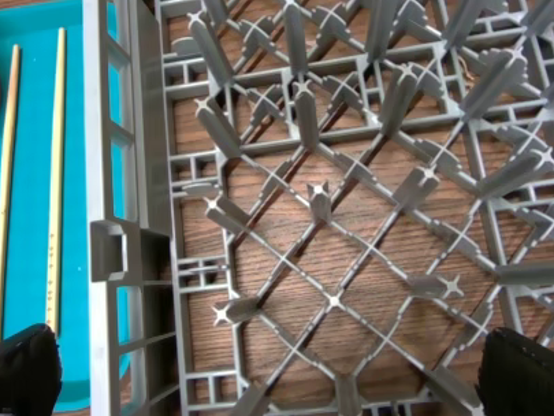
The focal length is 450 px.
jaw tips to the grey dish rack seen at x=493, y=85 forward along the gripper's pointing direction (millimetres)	168
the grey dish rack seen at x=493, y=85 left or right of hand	right
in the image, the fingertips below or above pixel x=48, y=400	above
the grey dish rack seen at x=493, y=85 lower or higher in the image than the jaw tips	higher
